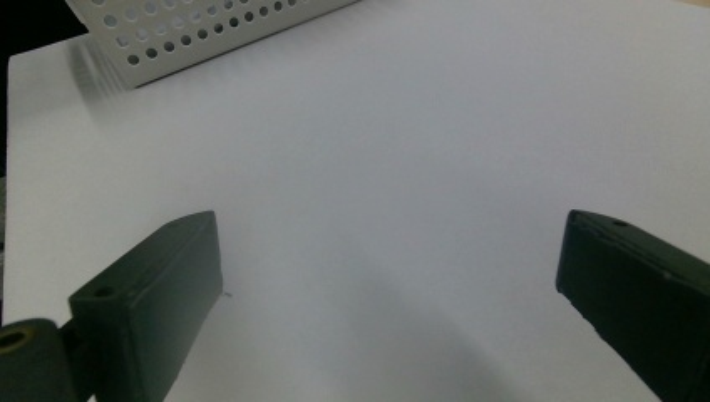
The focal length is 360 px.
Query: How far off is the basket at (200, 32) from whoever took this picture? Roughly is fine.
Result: I'd estimate 31 cm.
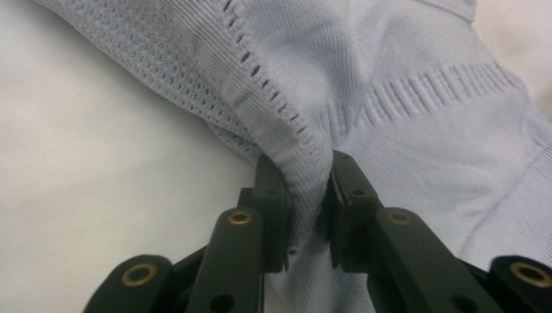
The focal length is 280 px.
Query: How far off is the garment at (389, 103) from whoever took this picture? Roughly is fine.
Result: I'd estimate 11 cm.
